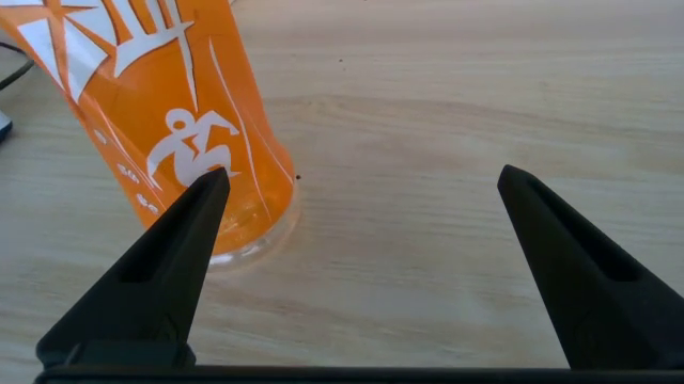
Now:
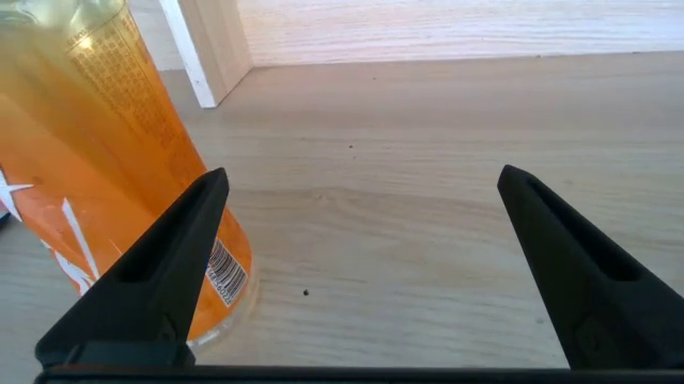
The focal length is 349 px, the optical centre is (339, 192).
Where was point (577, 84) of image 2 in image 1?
[565, 0]
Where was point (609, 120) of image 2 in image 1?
[591, 31]
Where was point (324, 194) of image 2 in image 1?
[314, 100]
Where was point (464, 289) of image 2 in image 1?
[441, 171]
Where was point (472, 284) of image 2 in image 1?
[449, 166]
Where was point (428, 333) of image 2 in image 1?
[407, 204]
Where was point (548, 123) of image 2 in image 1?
[532, 35]
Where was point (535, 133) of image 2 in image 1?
[519, 44]
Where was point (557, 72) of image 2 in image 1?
out of view
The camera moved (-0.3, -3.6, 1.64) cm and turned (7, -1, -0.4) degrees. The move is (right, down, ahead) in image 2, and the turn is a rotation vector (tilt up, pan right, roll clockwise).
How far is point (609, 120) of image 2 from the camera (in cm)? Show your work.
In image 1: (591, 31)
Lens distortion: small
Corrected for the turn = (591, 31) rotated by (-7, 1, 0.4) degrees = (589, 80)
Disparity in y = 80 - 120 = -40 px
Pixels from centre = 80 - 192 = -112 px
Depth = (focal length · move down - pixels from centre · move ahead) / disparity = (349 · (-3.6) - (-112) · 1.64) / (-40) = (-1256.4 - (-183.68)) / (-40) = -1072.72 / (-40) = 26.8 cm
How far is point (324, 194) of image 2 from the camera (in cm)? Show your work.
In image 1: (314, 100)
Lens distortion: small
Corrected for the turn = (314, 100) rotated by (-7, 1, 0.4) degrees = (321, 144)
Disparity in y = 144 - 194 = -50 px
Pixels from centre = 144 - 192 = -48 px
Depth = (focal length · move down - pixels from centre · move ahead) / disparity = (349 · (-3.6) - (-48) · 1.64) / (-50) = (-1256.4 - (-78.72)) / (-50) = -1177.68 / (-50) = 23.6 cm
